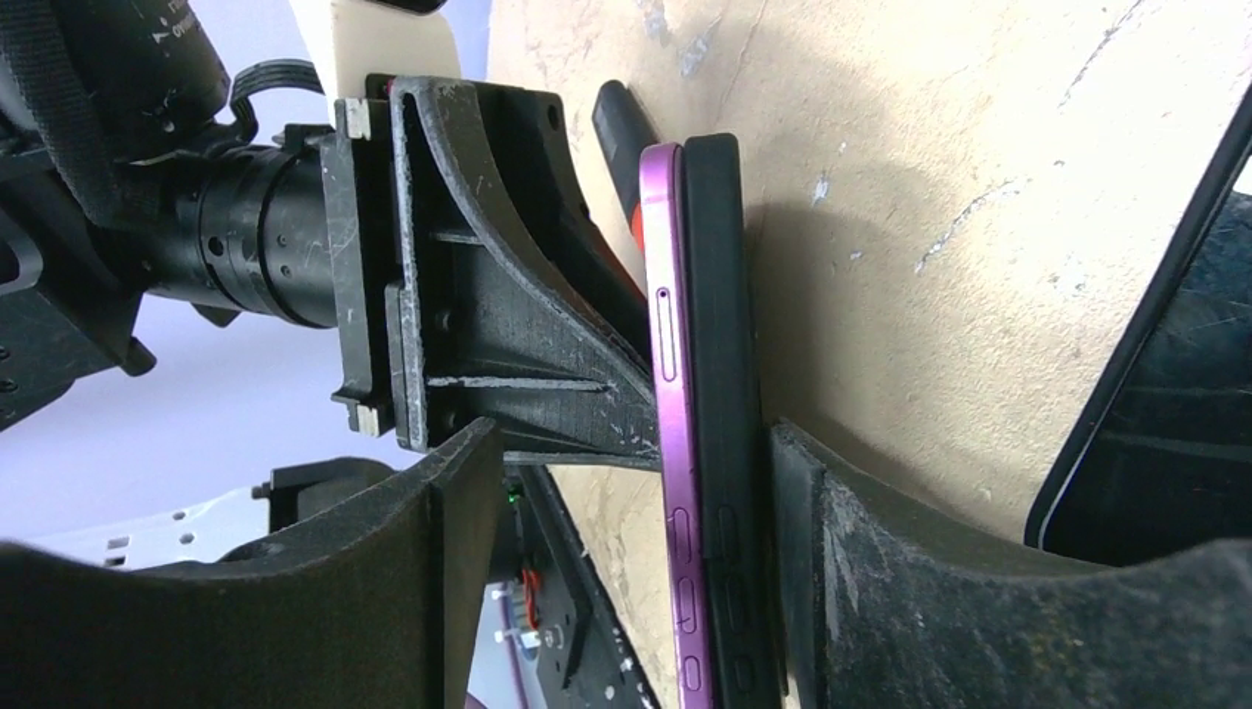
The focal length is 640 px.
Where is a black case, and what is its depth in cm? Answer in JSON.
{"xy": [737, 510], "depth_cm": 13.7}
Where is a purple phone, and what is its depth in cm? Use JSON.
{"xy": [663, 155], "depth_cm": 13.8}
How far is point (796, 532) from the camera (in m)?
0.117
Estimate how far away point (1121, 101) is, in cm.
10.5
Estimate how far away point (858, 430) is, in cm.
16.4
